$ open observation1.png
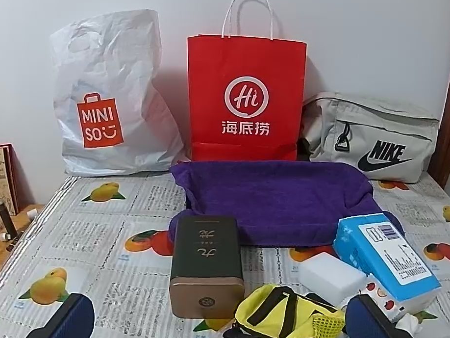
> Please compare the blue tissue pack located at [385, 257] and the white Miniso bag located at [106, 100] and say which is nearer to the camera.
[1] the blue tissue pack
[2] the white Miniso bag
[1] the blue tissue pack
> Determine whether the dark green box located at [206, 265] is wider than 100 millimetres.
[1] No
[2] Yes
[1] No
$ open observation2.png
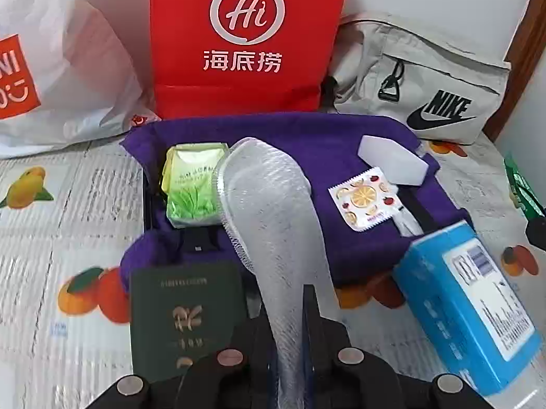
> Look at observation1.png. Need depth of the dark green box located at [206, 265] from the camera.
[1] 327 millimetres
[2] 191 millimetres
[1] 327 millimetres
